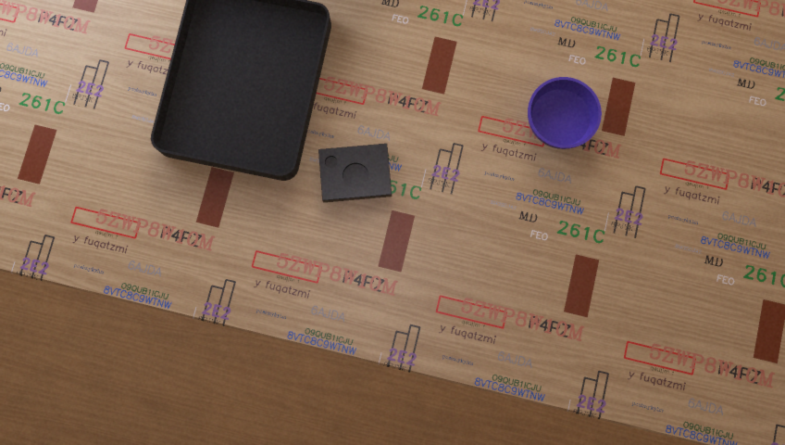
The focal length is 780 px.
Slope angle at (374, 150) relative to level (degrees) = 0
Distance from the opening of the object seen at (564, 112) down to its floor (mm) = 17
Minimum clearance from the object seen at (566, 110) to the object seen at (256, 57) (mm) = 198
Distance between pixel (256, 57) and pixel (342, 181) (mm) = 149
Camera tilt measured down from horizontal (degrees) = 81
